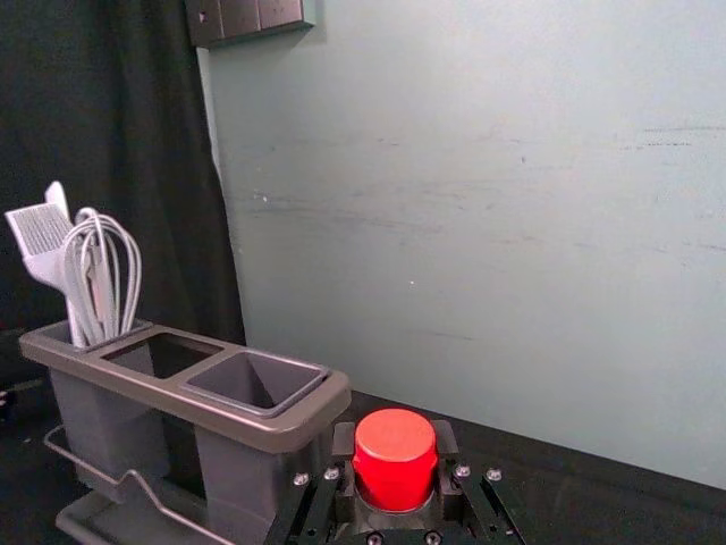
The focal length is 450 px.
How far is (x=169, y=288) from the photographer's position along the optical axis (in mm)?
950

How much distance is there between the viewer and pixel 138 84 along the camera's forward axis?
31.56 inches

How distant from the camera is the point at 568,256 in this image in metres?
0.643

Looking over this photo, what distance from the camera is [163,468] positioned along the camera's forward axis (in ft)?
1.108

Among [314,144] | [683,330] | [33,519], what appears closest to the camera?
[33,519]

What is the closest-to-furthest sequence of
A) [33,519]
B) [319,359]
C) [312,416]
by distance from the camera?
[312,416]
[33,519]
[319,359]

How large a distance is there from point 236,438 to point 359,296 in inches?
25.33

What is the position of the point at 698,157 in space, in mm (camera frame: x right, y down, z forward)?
(409, -142, 539)

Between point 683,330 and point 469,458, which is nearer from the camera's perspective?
point 469,458

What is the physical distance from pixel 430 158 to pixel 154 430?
1.798ft

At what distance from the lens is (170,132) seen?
84.7 centimetres

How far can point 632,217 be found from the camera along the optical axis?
0.590 metres

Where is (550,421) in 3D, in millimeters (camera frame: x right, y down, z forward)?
(309, 243, 728)

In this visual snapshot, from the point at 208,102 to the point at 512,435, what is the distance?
810 mm

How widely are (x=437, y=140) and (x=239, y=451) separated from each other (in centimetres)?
58.3

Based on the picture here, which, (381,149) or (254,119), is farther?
(254,119)

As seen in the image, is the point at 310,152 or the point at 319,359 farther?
the point at 319,359

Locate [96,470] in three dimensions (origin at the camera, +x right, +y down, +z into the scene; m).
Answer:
(-0.175, 0.130, 0.291)

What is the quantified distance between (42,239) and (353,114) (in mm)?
560

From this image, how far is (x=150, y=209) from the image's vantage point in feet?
2.823

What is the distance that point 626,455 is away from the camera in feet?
2.241

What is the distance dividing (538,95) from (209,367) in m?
0.567

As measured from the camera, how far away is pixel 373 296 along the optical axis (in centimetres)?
83.0
